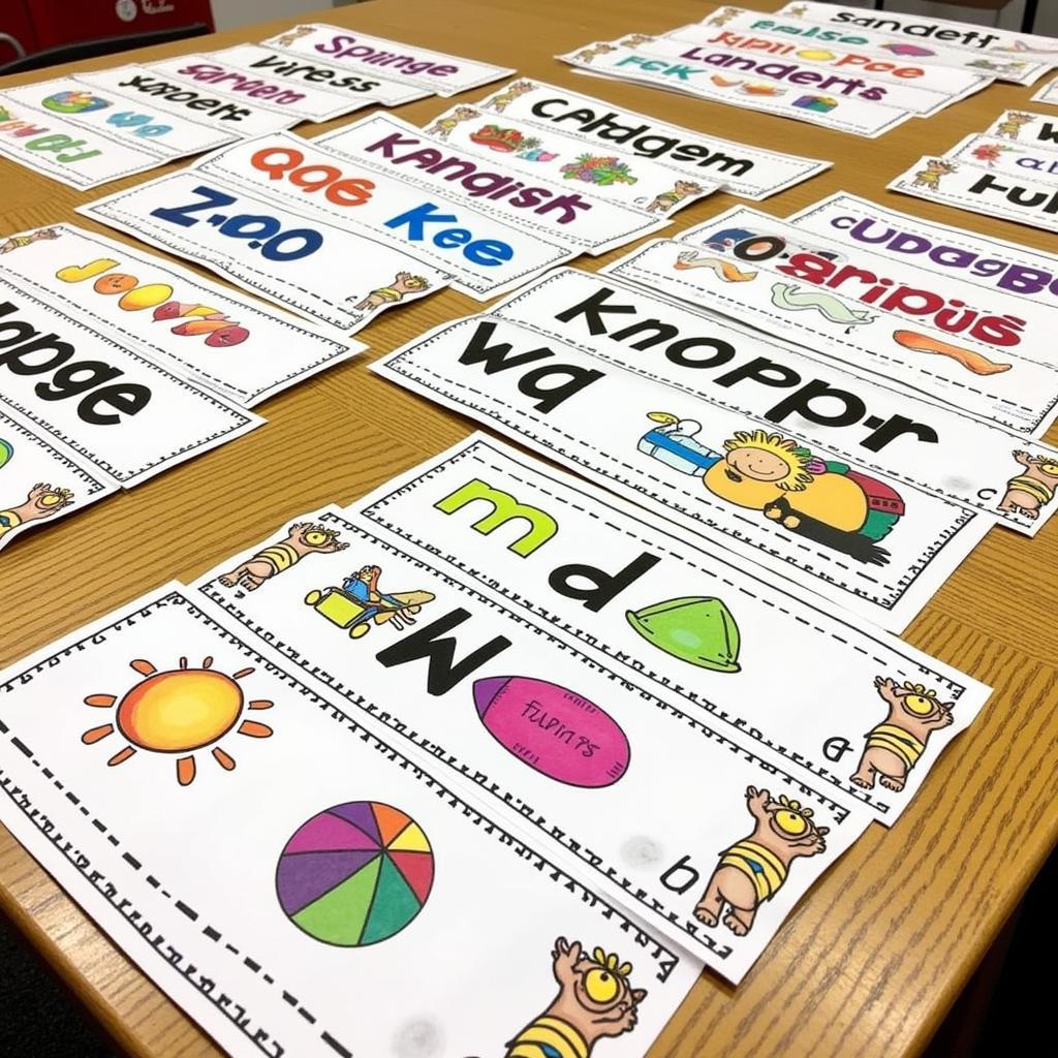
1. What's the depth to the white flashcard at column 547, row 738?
537 mm.
